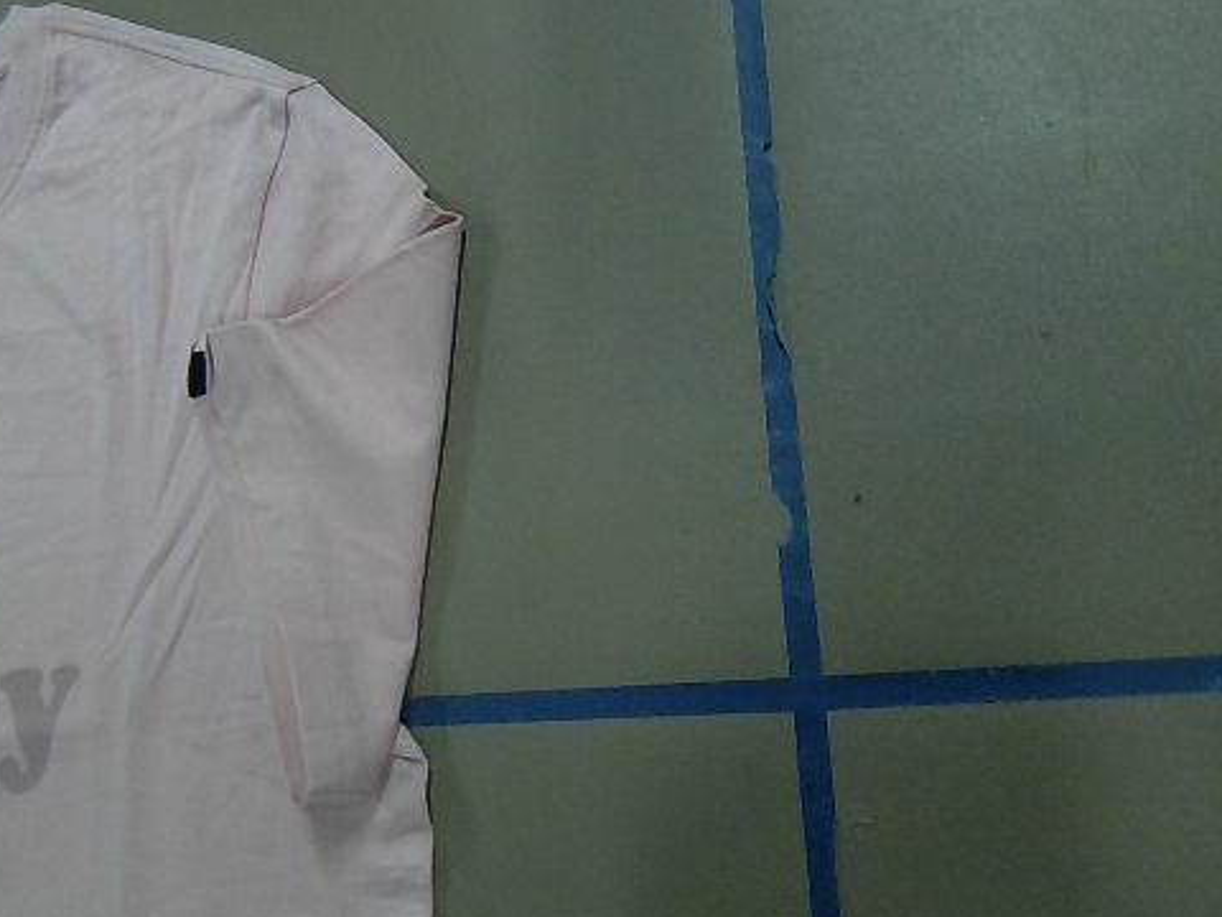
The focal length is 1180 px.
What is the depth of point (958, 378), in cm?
36.1
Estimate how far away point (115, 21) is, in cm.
48.6
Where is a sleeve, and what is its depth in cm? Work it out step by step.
Pixel: (327, 385)
Edges: (280, 744), (355, 119)
Size in pixels = √((355 − 280)² + (744 − 119)²) = 629 px
Real size ≈ 22.5 cm
Distance from the camera = focal length × real size / size in pixels = 1180 × 22.5 / 629 = 42.2 cm
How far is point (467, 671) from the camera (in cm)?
39.2
